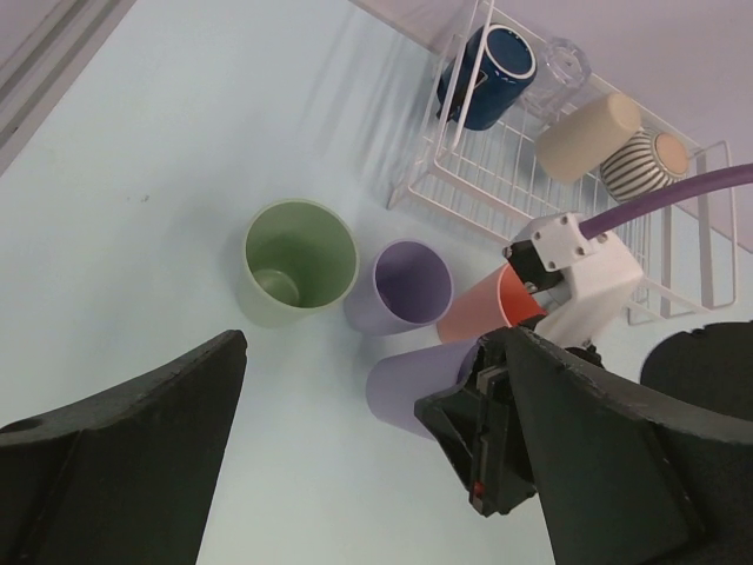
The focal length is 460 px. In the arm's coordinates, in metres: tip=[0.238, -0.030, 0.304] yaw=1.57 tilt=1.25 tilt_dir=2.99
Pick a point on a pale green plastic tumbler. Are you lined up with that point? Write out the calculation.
Pale green plastic tumbler: at (300, 263)
Where the gripper would land if it went straight down: (247, 407)
Error right in the image: about 0.033 m
Error up in the image: about 0.130 m
Image right, in the arm's axes = (cos(yaw), sin(yaw)) = (cos(1.57), sin(1.57)) = (0.001, 1.000)
Image up, in the arm's axes = (-sin(yaw), cos(yaw)) = (-1.000, 0.001)
Move = error right * image right + error up * image up = 0.033 * (0.001, 1.000) + 0.130 * (-1.000, 0.001) = (-0.130, 0.033) m
New position = tip + move = (0.238, -0.030) + (-0.130, 0.033) = (0.108, 0.003) m
Distance to move = sqrt((-0.130)^2 + 0.033^2) = 0.134 m
Lined up (within 0.02 m)? 0.134 >= 0.02, so no
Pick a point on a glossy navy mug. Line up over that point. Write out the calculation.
Glossy navy mug: at (488, 73)
Where the gripper would land if it went straight down: (247, 407)
Error right in the image: about 0.204 m
Error up in the image: about 0.340 m
Image right, in the arm's axes = (cos(yaw), sin(yaw)) = (cos(1.57), sin(1.57)) = (0.001, 1.000)
Image up, in the arm's axes = (-sin(yaw), cos(yaw)) = (-1.000, 0.001)
Move = error right * image right + error up * image up = 0.204 * (0.001, 1.000) + 0.340 * (-1.000, 0.001) = (-0.340, 0.204) m
New position = tip + move = (0.238, -0.030) + (-0.340, 0.204) = (-0.102, 0.174) m
Distance to move = sqrt((-0.340)^2 + 0.204^2) = 0.397 m
Lined up before moving (within 0.02 m)? 0.397 >= 0.02, so no
